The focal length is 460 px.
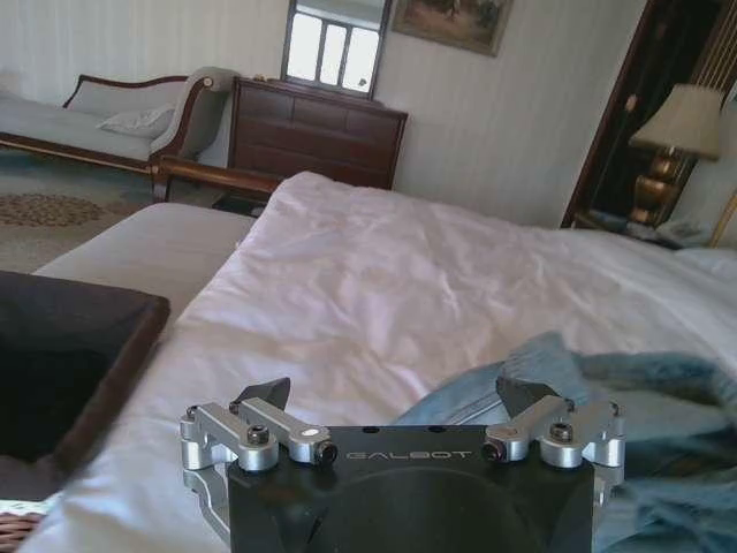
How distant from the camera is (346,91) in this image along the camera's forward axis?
3411 mm

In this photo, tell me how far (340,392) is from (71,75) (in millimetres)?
3833

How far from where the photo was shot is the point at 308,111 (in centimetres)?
303.7

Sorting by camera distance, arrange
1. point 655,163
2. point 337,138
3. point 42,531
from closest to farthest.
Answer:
point 42,531, point 655,163, point 337,138

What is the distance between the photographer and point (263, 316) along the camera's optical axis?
27.82 inches

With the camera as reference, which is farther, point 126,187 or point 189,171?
point 126,187

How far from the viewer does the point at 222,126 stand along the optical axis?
3.411 m

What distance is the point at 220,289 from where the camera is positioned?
752 millimetres

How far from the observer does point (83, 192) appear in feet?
9.406

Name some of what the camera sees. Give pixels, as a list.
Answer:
- jacket (644, 398)

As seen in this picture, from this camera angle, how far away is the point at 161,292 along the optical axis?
3.593ft

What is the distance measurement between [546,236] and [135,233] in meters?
1.454

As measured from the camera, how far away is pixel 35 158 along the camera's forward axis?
3311mm

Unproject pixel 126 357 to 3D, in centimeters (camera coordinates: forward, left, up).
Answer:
(50.9, 27.6, -8.5)

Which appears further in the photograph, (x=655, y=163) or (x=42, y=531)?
(x=655, y=163)

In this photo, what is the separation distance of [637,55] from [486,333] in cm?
344.9

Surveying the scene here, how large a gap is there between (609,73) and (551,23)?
0.607 metres

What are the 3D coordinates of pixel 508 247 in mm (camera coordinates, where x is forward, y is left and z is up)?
(1468, -447, 115)
